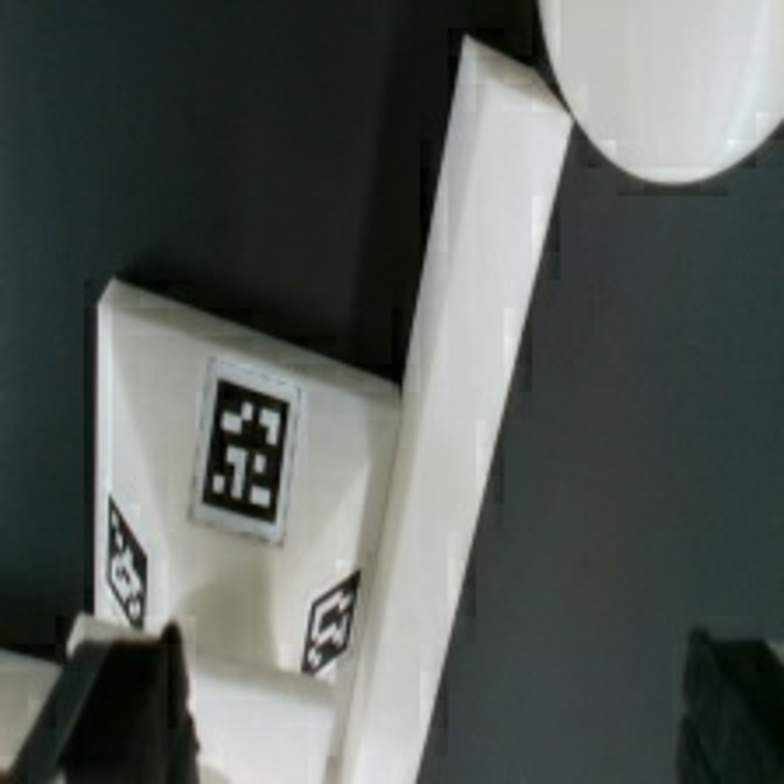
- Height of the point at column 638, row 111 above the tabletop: 0.043 meters
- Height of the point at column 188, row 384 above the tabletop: 0.016 meters
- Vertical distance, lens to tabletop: 0.153 meters
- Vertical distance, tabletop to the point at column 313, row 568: 0.026 meters
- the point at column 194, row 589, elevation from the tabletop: 0.032 meters
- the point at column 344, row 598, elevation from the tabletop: 0.018 meters
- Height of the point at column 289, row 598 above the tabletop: 0.030 meters
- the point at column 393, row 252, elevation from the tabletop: 0.000 meters
